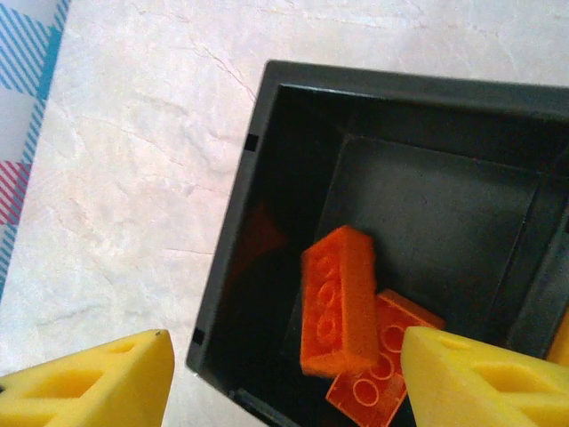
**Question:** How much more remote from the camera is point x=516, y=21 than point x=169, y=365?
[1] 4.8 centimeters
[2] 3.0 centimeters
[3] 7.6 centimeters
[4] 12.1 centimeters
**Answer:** [3] 7.6 centimeters

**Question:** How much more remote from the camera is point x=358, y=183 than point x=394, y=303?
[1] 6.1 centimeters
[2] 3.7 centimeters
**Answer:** [2] 3.7 centimeters

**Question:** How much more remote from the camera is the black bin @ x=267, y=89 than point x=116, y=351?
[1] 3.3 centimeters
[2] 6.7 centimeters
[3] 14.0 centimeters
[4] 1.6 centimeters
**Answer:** [2] 6.7 centimeters

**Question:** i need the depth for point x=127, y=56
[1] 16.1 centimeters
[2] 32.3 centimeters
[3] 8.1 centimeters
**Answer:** [2] 32.3 centimeters

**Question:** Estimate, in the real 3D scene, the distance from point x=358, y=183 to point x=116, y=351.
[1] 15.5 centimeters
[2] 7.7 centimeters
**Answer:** [1] 15.5 centimeters

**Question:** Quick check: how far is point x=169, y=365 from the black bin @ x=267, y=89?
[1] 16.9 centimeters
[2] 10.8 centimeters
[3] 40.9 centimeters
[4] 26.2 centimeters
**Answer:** [2] 10.8 centimeters

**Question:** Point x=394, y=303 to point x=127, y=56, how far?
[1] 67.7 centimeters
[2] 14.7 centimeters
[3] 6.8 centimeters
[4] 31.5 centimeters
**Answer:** [4] 31.5 centimeters

